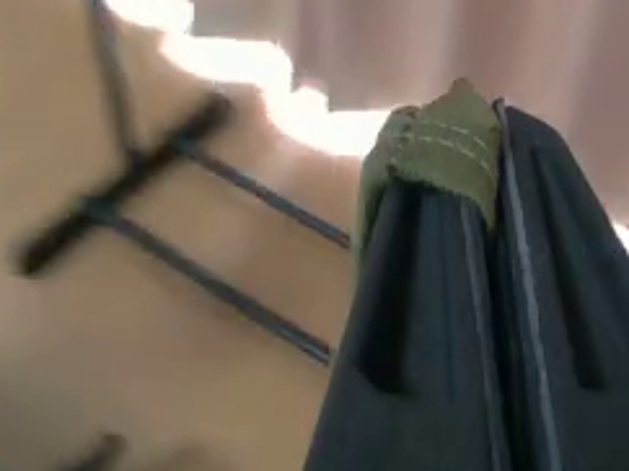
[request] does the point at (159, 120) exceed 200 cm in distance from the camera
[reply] no
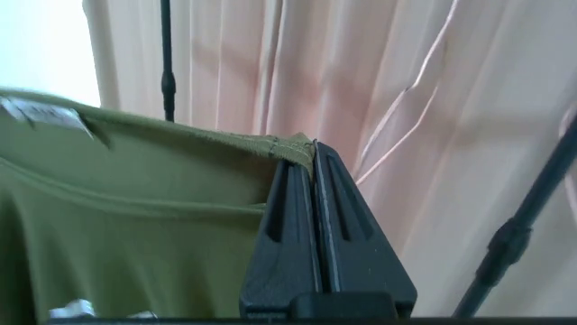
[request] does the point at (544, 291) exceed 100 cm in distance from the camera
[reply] no
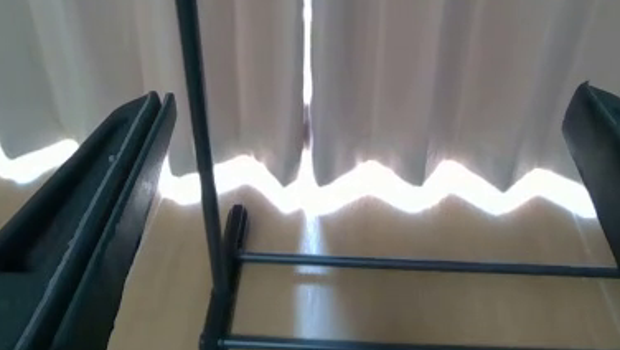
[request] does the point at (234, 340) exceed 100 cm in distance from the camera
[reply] no
